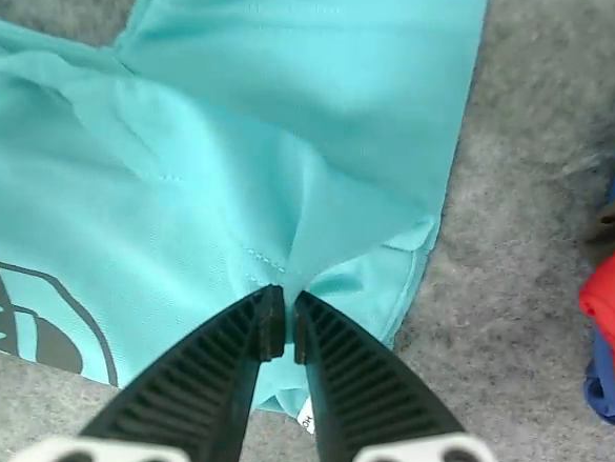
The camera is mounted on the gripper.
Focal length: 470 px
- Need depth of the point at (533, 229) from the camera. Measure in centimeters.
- About 20.3 centimeters from the camera.
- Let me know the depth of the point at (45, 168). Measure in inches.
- The camera is 7.1 inches from the point at (45, 168).
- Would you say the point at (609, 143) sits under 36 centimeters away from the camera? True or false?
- true
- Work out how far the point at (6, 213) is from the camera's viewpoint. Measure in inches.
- The depth is 7.4 inches.
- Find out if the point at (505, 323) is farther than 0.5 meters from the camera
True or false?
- false
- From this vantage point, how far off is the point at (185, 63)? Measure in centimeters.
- Roughly 16.9 centimeters.
